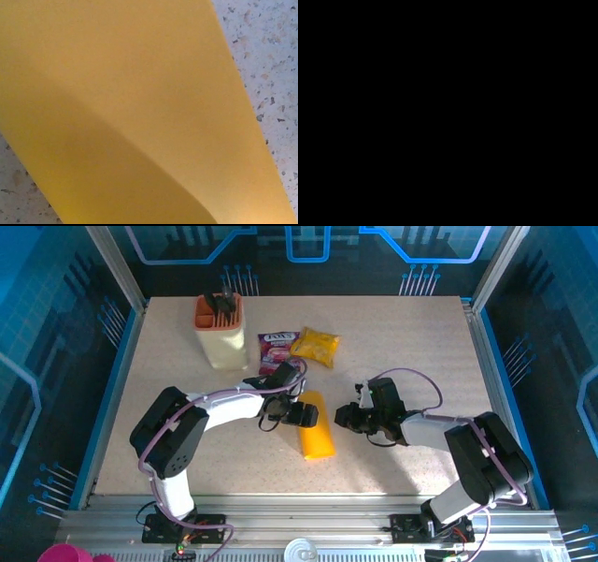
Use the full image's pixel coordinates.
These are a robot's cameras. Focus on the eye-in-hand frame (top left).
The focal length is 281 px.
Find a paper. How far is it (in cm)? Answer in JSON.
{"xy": [124, 139], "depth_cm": 9.4}
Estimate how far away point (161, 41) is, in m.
0.092
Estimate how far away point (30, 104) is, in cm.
8.6
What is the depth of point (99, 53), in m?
0.087
